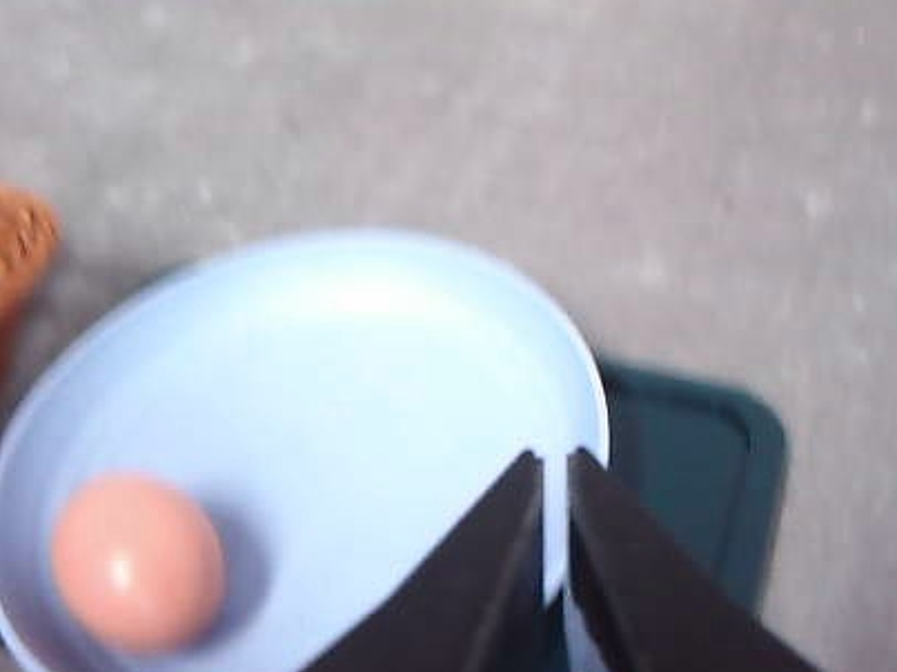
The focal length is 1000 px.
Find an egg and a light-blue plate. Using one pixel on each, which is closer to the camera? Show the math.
Egg: at (139, 561), depth: about 28.3 cm
Light-blue plate: at (332, 386), depth: about 38.1 cm
Comparison: 28.3 < 38.1
Closer: egg
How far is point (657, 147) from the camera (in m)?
0.506
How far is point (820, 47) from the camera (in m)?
0.576
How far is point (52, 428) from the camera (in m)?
0.350
